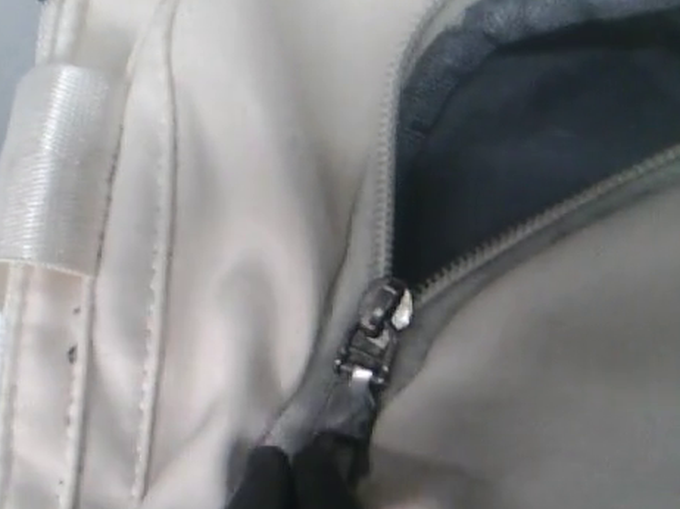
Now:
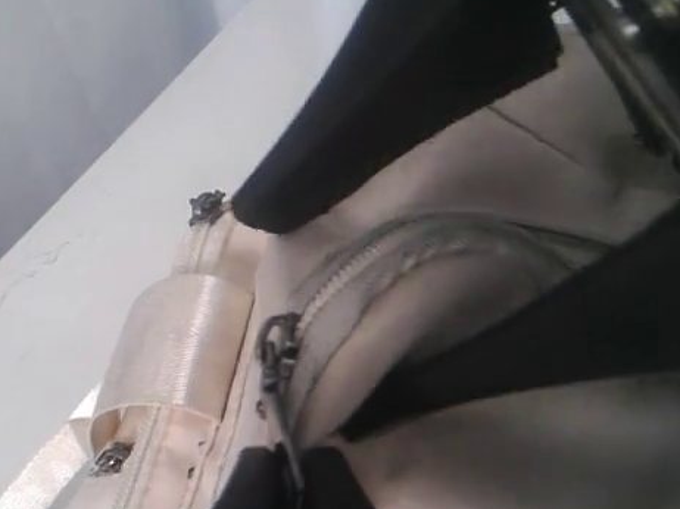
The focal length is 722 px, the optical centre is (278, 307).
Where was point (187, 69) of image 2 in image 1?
out of view
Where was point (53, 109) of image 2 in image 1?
out of view
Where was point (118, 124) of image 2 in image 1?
out of view
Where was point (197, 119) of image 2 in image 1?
out of view
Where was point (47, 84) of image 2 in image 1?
out of view
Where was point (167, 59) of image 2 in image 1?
out of view
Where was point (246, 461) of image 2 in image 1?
on the gripper
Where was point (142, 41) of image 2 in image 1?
out of view
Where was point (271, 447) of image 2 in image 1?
on the gripper
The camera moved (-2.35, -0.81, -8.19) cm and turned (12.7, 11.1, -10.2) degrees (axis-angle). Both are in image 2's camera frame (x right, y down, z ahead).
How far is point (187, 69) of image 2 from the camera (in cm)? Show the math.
In image 1: out of view, so can't triangulate
Depth: about 61.7 cm
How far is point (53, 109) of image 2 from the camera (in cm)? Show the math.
In image 1: out of view, so can't triangulate
Depth: about 58.9 cm
